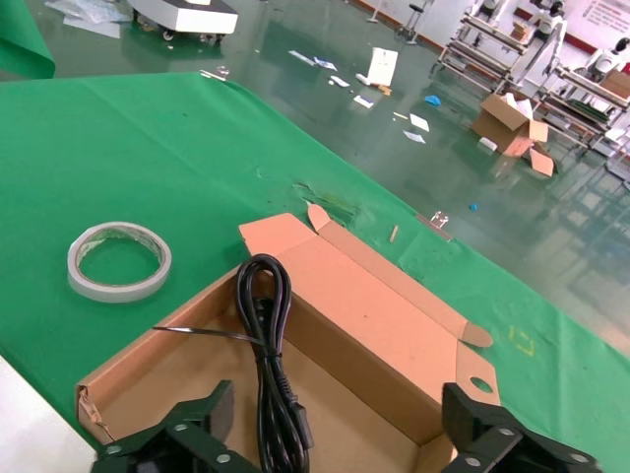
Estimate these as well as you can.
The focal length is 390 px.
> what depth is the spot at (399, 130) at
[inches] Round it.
Roughly 132 inches.
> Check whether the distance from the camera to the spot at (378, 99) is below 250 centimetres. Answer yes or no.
No.
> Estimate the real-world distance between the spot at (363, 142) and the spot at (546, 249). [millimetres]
I get 1609 millimetres.
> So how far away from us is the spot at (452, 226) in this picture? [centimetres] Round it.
The depth is 253 centimetres.
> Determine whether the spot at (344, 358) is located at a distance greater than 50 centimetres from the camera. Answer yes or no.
No.
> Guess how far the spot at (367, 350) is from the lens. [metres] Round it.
Close to 0.36 metres.
